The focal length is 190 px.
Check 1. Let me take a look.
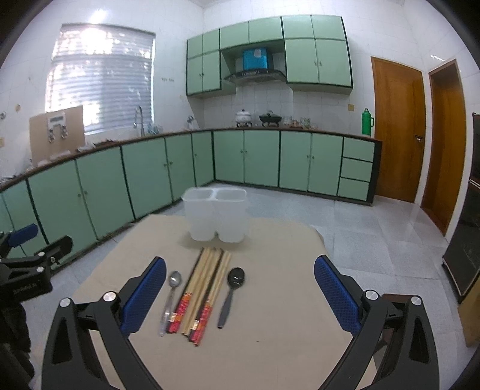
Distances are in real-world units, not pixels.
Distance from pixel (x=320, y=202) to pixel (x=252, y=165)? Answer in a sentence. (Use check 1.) The straight-line distance between pixel (x=252, y=165) and pixel (x=320, y=202) is 3.2ft.
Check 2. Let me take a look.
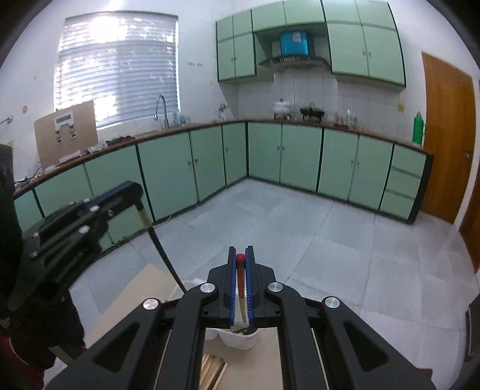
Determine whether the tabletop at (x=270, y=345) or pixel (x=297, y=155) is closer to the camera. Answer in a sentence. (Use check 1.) Between the tabletop at (x=270, y=345) and pixel (x=297, y=155), the one that comes first in depth is the tabletop at (x=270, y=345).
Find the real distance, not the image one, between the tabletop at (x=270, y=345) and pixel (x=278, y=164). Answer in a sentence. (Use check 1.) The distance separating the tabletop at (x=270, y=345) and pixel (x=278, y=164) is roughly 6.9ft.
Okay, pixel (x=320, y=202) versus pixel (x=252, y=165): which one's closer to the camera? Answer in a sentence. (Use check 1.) Depth-wise, of pixel (x=320, y=202) and pixel (x=252, y=165), the nearer is pixel (x=320, y=202).
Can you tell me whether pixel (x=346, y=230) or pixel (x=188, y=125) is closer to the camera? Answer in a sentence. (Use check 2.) Between pixel (x=346, y=230) and pixel (x=188, y=125), the one more in the foreground is pixel (x=346, y=230).
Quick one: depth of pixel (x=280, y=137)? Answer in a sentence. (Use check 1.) From the lens, pixel (x=280, y=137) is about 6.6ft away.
